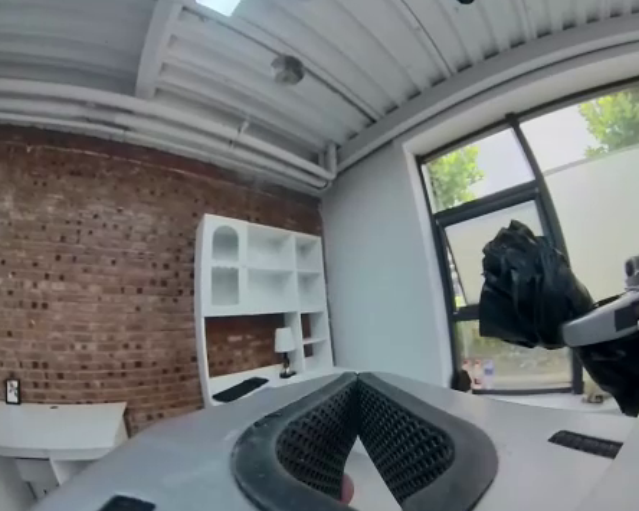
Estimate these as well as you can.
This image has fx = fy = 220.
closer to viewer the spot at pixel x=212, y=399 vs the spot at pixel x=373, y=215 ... The spot at pixel x=212, y=399
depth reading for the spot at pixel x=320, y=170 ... 2.0 m
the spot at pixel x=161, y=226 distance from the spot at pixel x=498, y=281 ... 1.9 m
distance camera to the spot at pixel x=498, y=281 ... 0.2 m
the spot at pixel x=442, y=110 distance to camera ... 1.5 m
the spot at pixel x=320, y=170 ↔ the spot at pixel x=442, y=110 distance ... 1.2 m
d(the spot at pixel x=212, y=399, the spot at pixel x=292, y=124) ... 2.3 m
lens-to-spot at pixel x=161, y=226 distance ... 1.5 m
